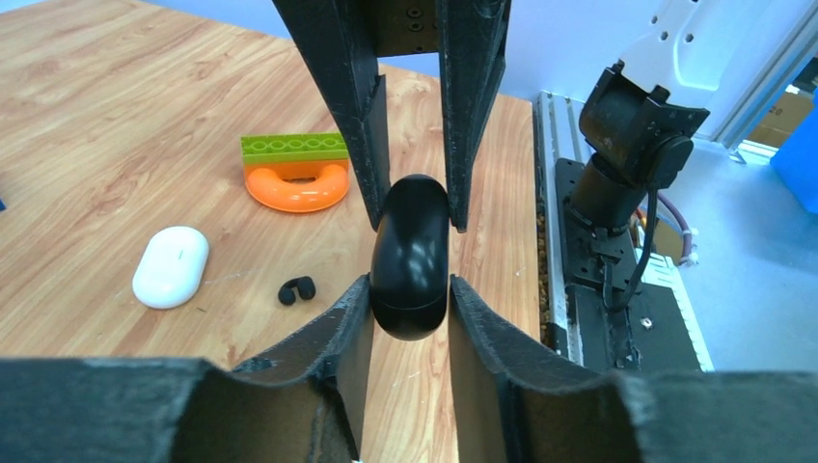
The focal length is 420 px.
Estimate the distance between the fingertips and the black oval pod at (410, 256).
roughly 29 millimeters
